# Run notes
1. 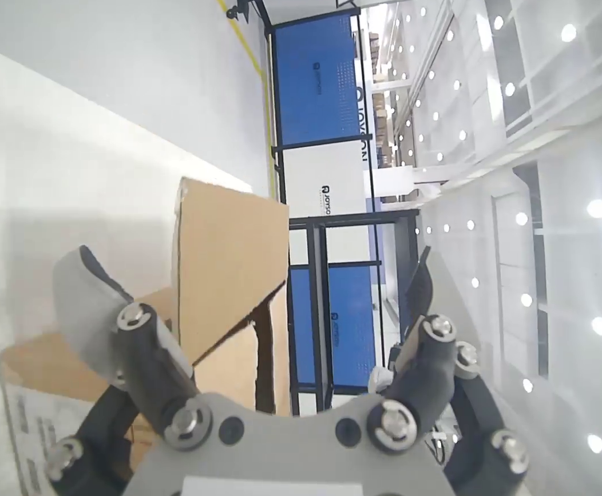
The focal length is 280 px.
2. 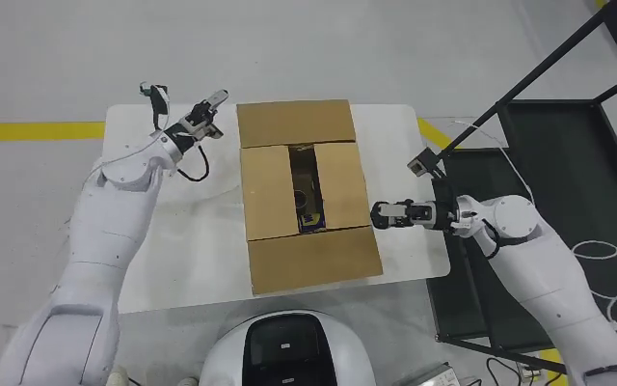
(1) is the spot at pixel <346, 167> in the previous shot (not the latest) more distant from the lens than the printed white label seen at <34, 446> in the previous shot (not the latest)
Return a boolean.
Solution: True
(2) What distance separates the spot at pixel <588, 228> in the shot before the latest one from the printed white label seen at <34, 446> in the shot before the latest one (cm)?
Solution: 560cm
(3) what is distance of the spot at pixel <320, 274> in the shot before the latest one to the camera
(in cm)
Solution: 106cm
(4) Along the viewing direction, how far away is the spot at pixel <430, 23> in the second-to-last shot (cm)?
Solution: 398cm
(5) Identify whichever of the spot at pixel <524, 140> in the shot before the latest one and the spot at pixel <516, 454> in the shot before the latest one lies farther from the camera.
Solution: The spot at pixel <524, 140> in the shot before the latest one
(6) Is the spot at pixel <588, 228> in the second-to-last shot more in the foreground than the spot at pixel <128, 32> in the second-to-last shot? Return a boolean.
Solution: False
